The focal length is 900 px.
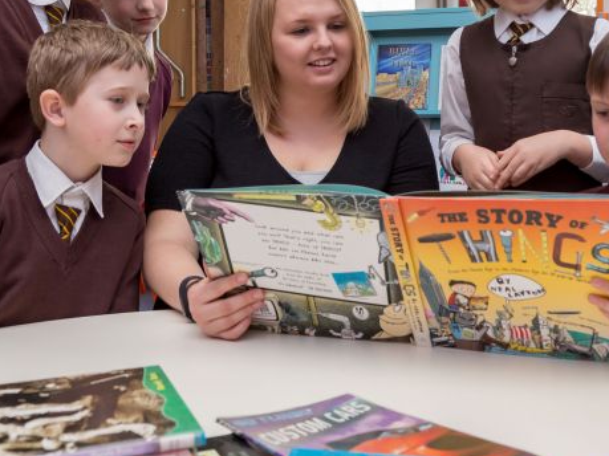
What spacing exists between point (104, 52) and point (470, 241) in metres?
0.81

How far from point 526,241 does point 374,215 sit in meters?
0.18

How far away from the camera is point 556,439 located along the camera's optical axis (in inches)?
32.4

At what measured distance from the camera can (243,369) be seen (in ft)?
3.49

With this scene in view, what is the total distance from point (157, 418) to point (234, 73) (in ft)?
15.7

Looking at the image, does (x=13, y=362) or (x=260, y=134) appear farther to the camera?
(x=260, y=134)

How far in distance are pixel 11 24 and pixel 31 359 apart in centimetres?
83

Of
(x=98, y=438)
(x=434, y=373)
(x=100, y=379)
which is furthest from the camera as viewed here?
(x=434, y=373)

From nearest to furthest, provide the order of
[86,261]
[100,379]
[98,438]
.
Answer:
[98,438] < [100,379] < [86,261]

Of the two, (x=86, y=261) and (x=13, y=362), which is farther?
(x=86, y=261)

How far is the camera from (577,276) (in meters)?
0.97

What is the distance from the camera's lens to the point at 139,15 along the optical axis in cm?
225

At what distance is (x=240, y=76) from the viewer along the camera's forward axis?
5222 mm

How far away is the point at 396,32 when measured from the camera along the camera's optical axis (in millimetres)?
3638

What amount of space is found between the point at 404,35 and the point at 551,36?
1887 millimetres

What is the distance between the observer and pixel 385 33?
144 inches

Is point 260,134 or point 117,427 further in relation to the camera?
point 260,134

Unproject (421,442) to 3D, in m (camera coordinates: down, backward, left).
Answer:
(0.19, -0.80, -0.10)

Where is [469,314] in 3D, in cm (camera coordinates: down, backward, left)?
(10, -107, -20)

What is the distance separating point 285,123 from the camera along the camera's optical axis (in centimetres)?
166

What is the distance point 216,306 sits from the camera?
3.89 feet

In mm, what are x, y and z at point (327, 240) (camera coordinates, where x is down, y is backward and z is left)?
(15, -1087, -28)

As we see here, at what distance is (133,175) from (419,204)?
102 centimetres
